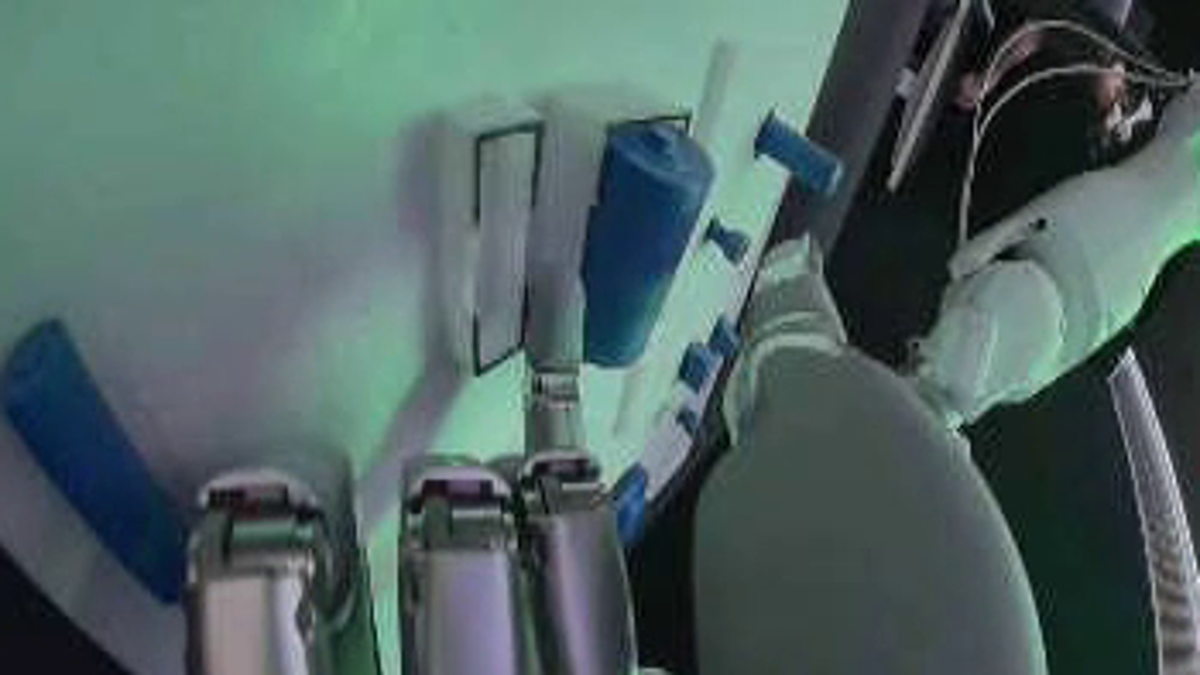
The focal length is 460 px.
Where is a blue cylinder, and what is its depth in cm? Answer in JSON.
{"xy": [653, 179], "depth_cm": 10.9}
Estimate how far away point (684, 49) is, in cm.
13.9
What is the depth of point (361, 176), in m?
0.08
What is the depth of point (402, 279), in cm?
10.0
